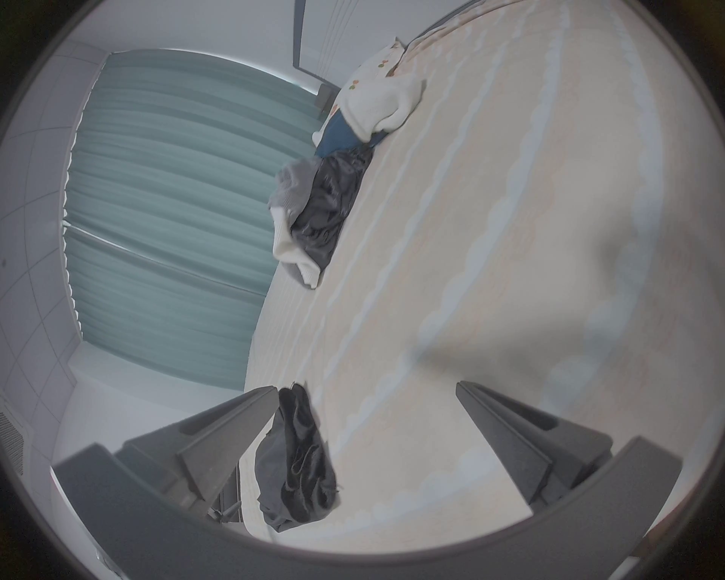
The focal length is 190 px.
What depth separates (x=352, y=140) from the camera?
11.82 inches

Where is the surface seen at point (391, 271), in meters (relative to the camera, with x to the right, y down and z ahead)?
(0.027, -0.017, 0.178)

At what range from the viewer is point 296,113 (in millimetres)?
1074

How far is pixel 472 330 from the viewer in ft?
0.322

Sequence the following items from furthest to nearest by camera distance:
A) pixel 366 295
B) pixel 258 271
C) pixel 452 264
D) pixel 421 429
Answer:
pixel 258 271 > pixel 366 295 > pixel 452 264 > pixel 421 429

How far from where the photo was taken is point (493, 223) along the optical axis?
102 millimetres

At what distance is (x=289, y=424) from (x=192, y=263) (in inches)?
70.94

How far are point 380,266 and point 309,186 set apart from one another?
239 mm

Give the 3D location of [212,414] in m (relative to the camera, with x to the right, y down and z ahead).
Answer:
(-0.053, 0.044, 0.052)

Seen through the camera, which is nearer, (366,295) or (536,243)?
(536,243)

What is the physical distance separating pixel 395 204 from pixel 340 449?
0.857 ft

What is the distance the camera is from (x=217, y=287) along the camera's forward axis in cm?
152.8

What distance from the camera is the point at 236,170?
44.93 inches

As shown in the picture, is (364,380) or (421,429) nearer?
(421,429)

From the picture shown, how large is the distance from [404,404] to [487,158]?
18.6cm

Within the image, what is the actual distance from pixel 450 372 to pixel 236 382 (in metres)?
2.902

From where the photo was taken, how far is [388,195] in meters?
0.226

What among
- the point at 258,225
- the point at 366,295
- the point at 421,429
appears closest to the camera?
the point at 421,429

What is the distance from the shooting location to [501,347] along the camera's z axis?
81mm

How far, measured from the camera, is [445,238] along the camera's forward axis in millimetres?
133

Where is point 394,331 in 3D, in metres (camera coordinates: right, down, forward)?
(0.025, 0.032, 0.152)

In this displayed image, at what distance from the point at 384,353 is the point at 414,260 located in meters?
0.079
